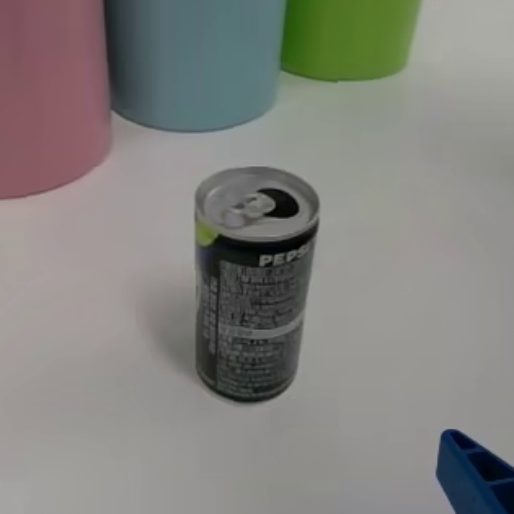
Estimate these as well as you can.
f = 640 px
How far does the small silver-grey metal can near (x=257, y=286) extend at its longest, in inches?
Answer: 4.4 in
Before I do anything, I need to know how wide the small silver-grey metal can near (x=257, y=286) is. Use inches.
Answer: 1.9 in
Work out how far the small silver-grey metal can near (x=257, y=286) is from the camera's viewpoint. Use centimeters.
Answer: 26.4 cm
